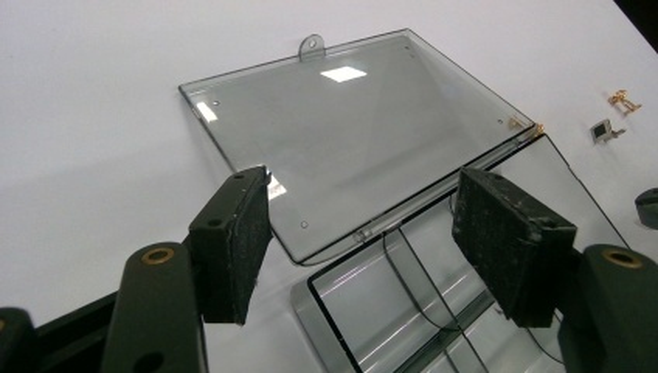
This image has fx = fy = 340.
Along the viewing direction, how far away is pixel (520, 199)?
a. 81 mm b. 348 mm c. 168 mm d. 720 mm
a
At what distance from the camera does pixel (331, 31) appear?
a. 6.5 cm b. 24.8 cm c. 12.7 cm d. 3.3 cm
b
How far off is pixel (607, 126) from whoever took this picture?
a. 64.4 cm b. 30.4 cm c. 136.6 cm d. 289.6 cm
b
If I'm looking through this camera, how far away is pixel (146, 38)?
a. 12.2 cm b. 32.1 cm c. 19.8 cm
c
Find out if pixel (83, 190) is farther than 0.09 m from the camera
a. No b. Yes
b
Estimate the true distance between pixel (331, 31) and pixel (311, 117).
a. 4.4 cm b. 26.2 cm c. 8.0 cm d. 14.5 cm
c
